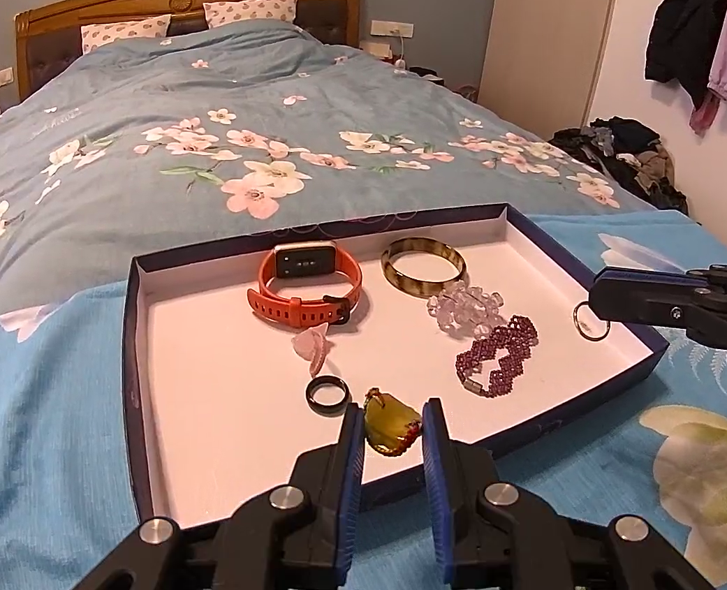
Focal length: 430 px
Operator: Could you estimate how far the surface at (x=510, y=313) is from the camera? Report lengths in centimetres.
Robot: The surface at (x=510, y=313) sits 28.0 cm from the camera.
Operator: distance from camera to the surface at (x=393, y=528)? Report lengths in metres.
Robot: Looking through the camera, the surface at (x=393, y=528) is about 0.163 m away.
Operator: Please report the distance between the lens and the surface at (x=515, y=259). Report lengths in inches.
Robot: The range from the camera to the surface at (x=515, y=259) is 13.3 in.
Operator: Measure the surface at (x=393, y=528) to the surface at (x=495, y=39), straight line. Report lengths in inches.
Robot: distance from the surface at (x=393, y=528) to the surface at (x=495, y=39) is roughly 107.1 in
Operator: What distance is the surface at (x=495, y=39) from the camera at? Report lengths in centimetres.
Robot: Measured from the camera, the surface at (x=495, y=39) is 218.5 cm away.
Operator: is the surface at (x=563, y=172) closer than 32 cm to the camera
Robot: no
